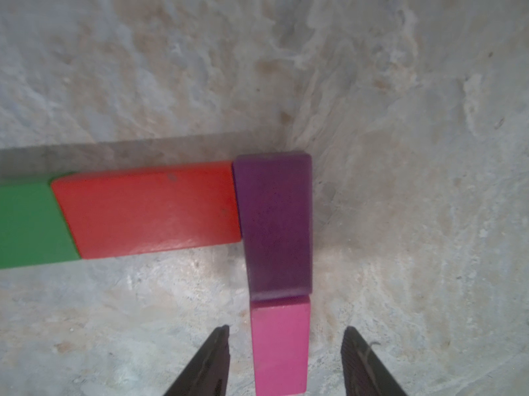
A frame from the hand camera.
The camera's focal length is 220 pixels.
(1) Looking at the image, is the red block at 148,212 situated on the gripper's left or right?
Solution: left
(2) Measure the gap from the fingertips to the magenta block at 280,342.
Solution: 0.8 inches
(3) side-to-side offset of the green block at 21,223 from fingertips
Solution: 3.7 inches to the left
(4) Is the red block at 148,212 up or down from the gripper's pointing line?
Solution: up
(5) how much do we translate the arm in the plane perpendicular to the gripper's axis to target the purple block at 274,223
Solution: 0.2 inches to the left / 1.7 inches up
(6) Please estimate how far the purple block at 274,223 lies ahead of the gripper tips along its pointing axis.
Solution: 0.6 inches
